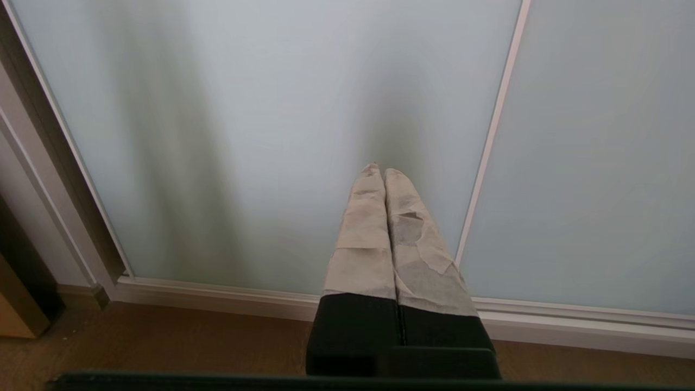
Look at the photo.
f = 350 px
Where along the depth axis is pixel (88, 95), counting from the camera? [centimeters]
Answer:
Its depth is about 64.4 cm.
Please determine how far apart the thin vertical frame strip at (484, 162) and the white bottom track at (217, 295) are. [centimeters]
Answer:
It comes to 74.0 cm.
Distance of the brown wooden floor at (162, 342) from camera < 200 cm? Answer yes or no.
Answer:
yes
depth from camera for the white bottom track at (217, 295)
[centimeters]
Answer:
It's about 92.9 cm away.
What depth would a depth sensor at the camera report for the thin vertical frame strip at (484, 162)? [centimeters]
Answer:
Depth: 64.2 cm.
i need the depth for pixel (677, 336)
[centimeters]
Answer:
It's roughly 84.5 cm from the lens.
